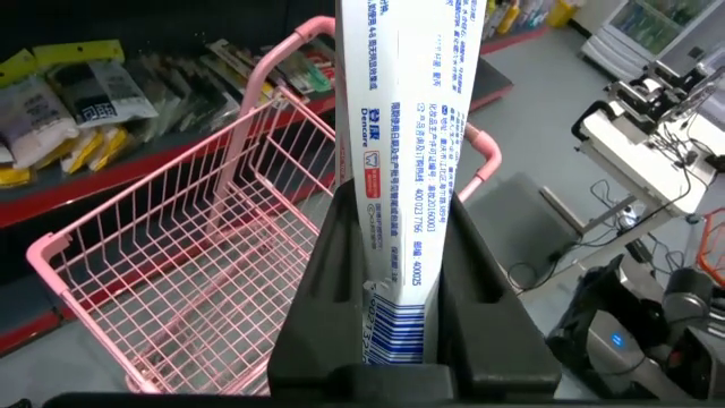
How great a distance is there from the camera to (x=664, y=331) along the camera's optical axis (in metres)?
1.38

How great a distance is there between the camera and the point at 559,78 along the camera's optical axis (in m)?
3.01

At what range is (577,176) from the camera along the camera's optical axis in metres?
2.33

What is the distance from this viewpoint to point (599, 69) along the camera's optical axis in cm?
342.5

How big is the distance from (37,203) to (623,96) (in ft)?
5.26

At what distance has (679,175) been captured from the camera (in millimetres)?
1166

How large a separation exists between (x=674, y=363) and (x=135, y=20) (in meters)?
2.01

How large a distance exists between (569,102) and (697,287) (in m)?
1.98

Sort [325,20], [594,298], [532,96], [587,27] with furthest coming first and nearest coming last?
[587,27] > [532,96] > [594,298] > [325,20]

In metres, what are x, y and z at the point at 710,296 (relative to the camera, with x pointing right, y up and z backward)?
(1.238, -0.307, -1.270)

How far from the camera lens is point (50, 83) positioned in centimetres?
76.8

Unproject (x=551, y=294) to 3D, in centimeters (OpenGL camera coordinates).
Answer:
(89.1, -39.3, -166.7)

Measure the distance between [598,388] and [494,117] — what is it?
1.59m

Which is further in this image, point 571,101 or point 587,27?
point 587,27

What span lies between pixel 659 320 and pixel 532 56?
2.39 m

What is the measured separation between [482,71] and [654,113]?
131.4cm

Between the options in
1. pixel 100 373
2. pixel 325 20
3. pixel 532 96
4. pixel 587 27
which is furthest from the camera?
pixel 587 27

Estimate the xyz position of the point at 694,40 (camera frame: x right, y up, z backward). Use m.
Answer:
(2.996, 1.463, -3.205)

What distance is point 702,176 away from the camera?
122.7cm

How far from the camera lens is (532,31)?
2.17 m

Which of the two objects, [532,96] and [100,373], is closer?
[100,373]

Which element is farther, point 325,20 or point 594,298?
point 594,298

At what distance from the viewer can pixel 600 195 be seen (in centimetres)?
231.4
